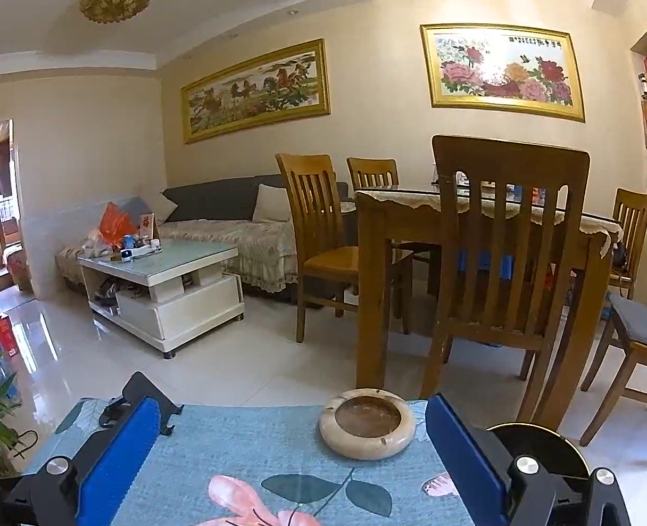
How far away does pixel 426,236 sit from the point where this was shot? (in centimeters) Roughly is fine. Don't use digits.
Ninety-four centimetres.
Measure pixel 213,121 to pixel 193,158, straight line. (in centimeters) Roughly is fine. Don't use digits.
Fifty-two centimetres.
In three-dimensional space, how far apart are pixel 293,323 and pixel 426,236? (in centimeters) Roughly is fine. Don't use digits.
One hundred eight centimetres.
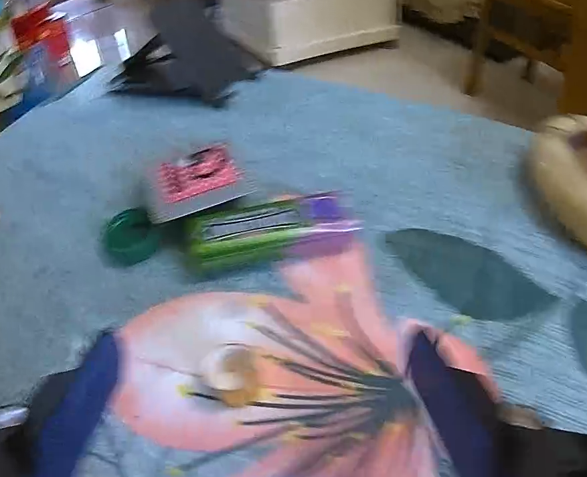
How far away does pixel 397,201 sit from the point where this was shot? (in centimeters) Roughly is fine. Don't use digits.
Twenty-four centimetres.
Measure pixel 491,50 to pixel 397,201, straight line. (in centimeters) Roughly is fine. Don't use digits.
One hundred sixty-five centimetres.
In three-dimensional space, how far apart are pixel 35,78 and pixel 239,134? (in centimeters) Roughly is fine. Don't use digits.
One hundred thirty-seven centimetres.
